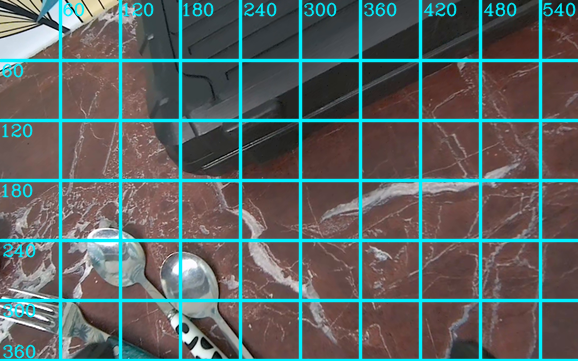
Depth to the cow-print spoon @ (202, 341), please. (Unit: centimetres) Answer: 24.6
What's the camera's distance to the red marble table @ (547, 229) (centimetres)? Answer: 21.7
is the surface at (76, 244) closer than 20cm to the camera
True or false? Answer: false
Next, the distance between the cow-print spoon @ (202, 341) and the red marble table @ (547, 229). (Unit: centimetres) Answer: 22.7
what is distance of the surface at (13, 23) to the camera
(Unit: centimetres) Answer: 42.0
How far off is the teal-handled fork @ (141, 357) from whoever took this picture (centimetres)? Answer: 25.8
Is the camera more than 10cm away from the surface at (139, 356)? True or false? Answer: true
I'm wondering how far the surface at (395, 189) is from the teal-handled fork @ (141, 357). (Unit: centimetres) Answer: 21.1
